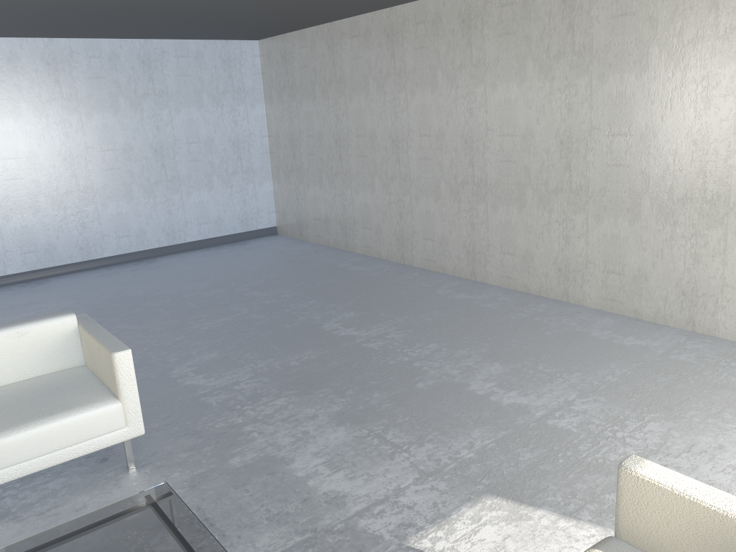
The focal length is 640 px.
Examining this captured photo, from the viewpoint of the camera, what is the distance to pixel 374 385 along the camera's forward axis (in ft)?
12.5

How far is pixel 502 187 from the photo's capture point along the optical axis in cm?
540

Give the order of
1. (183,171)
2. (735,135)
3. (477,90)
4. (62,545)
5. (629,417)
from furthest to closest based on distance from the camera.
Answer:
1. (183,171)
2. (477,90)
3. (735,135)
4. (629,417)
5. (62,545)

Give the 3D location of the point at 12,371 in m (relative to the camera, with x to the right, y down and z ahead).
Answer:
(-1.78, 0.48, 3.19)

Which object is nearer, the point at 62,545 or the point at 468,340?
the point at 62,545

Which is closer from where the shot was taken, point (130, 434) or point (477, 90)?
point (130, 434)

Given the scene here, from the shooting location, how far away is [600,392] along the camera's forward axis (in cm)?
353

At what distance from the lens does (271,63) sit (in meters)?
7.92

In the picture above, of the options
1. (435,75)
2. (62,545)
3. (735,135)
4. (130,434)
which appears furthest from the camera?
(435,75)

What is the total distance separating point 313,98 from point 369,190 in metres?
1.38

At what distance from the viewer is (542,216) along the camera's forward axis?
5.13 m

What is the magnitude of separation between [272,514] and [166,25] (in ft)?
17.3

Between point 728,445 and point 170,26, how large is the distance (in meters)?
6.00

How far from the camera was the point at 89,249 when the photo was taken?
285 inches

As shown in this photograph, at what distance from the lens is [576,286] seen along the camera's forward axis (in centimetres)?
500

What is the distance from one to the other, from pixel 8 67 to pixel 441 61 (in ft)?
14.4

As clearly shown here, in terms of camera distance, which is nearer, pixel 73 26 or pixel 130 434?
pixel 130 434

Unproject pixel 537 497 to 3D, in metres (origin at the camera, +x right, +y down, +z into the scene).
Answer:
(0.71, 0.92, 2.64)

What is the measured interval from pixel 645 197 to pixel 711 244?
54cm

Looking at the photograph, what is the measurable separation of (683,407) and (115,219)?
6.24 meters

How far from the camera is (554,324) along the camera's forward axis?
4621mm

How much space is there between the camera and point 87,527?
233cm

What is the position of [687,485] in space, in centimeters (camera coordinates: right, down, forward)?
(84, 55, 168)
